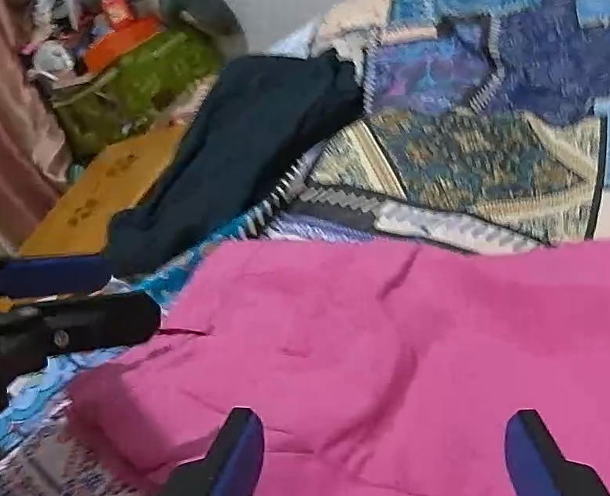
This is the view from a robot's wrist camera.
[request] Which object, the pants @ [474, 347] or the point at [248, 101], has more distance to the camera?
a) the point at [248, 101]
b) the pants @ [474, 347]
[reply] a)
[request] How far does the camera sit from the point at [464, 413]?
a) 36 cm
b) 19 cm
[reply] b)
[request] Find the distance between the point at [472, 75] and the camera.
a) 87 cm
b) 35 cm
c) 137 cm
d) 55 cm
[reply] d)
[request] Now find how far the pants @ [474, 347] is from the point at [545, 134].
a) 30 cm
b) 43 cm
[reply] a)
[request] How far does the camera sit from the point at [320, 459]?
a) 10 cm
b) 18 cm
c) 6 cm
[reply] b)
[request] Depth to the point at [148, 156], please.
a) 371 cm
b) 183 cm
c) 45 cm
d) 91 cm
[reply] d)
